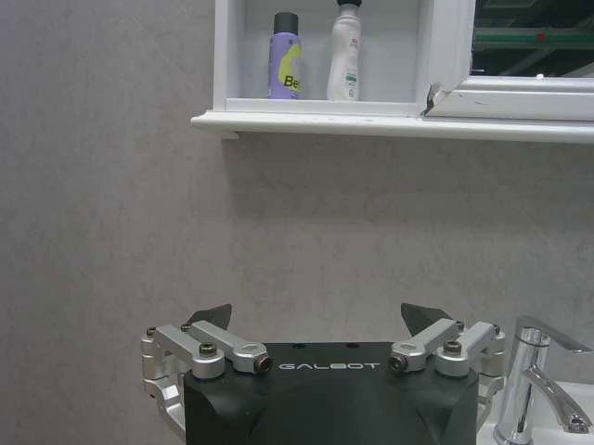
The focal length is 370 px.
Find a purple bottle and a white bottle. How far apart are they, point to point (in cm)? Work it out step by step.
Purple bottle: at (283, 69), depth ≈ 52.3 cm
White bottle: at (343, 82), depth ≈ 51.1 cm
Offset across the image ≈ 8.8 cm
Depth offset = 52.3 − 51.1 = 1.2 cm
Total distance = √(offset across the image² + depth offset²) = √(8.8² + 1.2²) = 8.9 cm
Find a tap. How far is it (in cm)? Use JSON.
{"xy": [535, 334], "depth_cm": 49.2}
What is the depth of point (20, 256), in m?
0.658
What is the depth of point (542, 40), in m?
0.500
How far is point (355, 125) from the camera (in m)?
0.465
